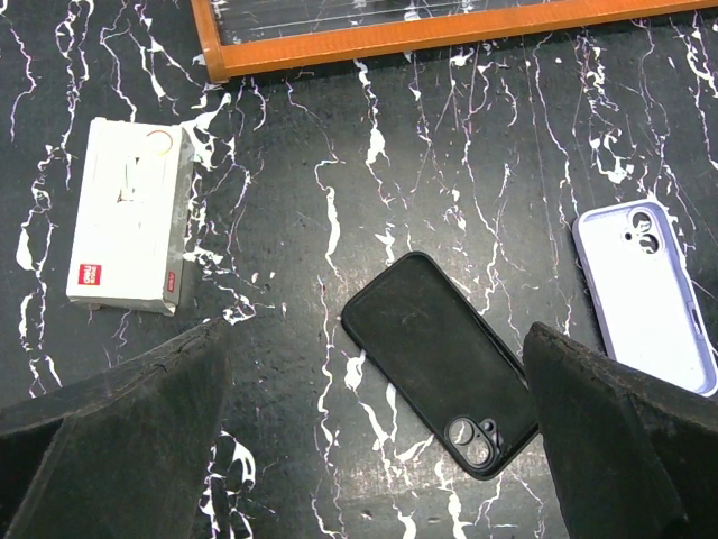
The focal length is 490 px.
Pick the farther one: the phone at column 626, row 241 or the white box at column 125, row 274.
The phone.
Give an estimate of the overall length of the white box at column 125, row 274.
Approx. 0.113 meters.
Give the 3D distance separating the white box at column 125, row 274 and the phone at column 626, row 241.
Approx. 0.346 meters.
